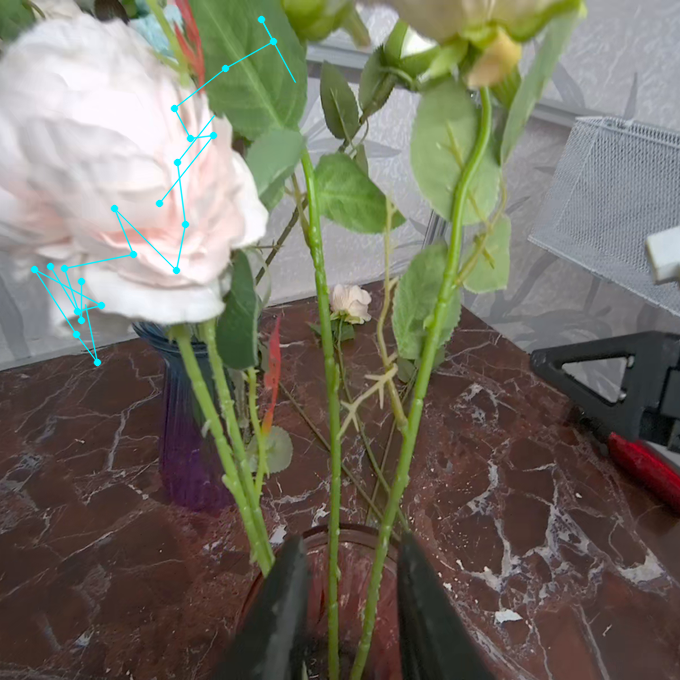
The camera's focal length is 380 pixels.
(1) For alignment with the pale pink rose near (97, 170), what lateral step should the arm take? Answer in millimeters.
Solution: 52 millimetres left
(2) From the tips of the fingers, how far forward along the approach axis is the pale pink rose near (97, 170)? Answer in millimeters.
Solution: Roughly 26 millimetres
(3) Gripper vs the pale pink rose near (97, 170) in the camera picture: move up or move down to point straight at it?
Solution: Up
